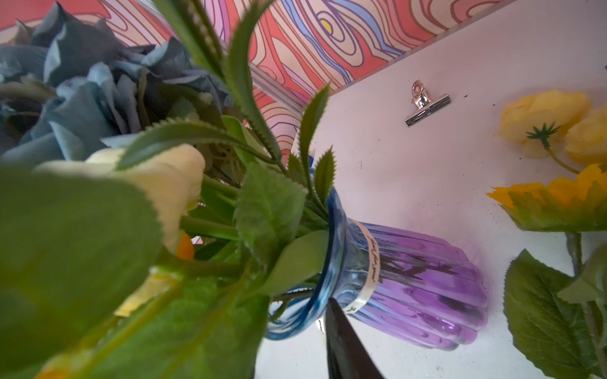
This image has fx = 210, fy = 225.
With the gripper as reference, the vase sits to the right.
The fingertips would come level with the vase after a forward move of 0.05m.
Along the tool axis, the sunflower at (538, 209) sits beyond the tool tip by 0.08m.
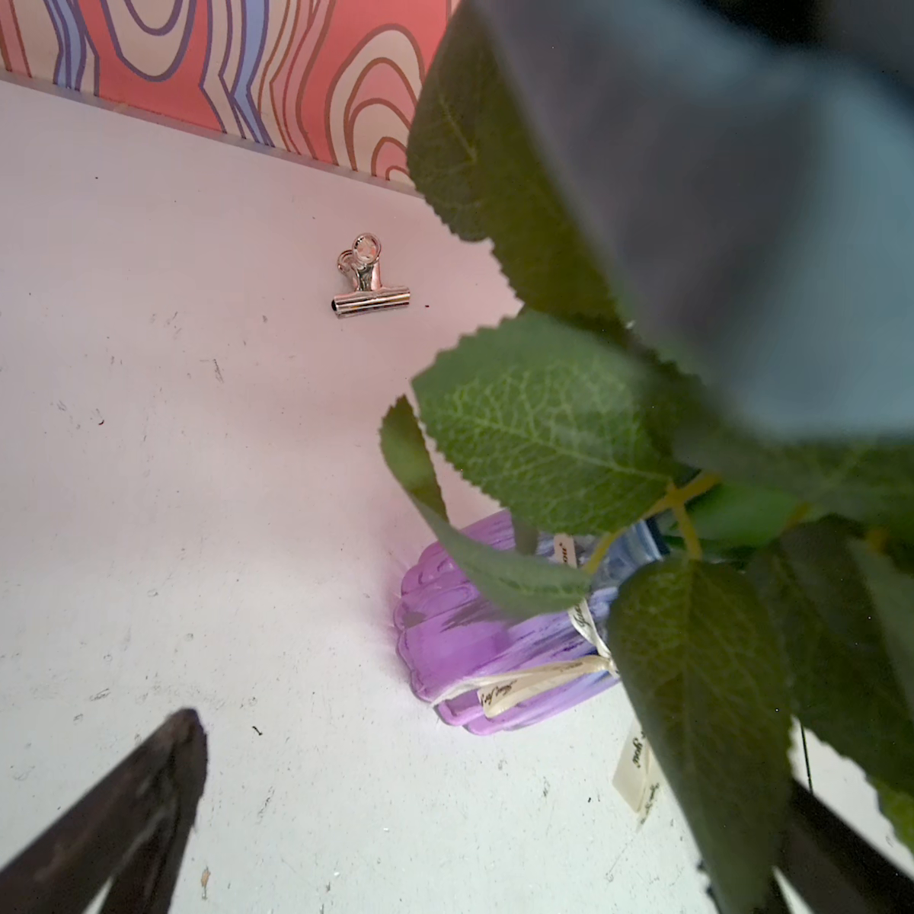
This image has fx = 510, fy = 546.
With the gripper as reference, the binder clip at (370, 296) sits to the left.
The fingertips would come level with the binder clip at (370, 296) after a forward move of 0.35m.
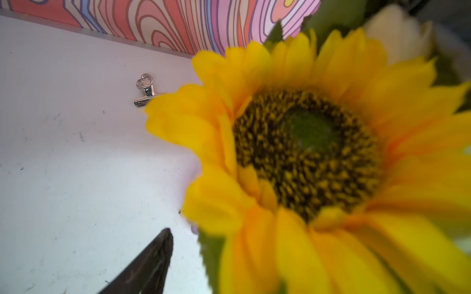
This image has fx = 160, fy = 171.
With the gripper as reference, the metal clip sits to the left.
The fingertips would come level with the metal clip after a forward move of 0.28m.
